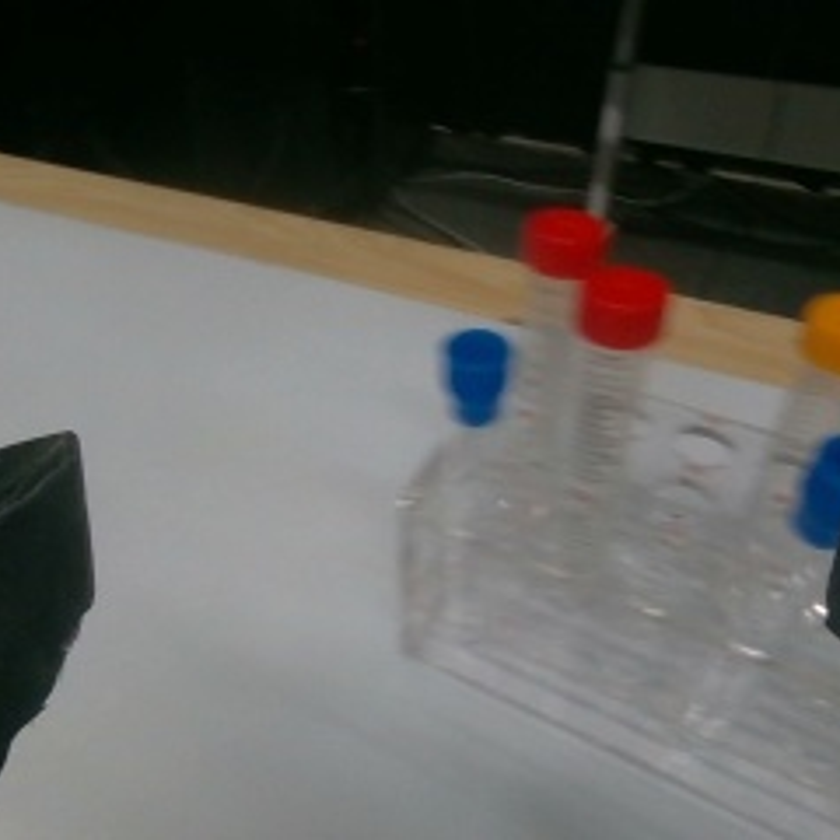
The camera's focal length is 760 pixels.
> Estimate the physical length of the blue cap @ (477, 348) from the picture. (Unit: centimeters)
2.2 centimeters
